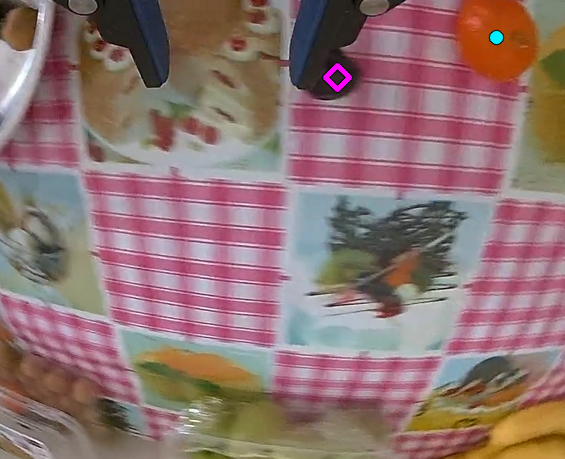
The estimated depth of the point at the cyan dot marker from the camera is 128 mm.
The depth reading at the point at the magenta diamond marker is 153 mm.
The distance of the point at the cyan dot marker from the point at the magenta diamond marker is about 73 mm.
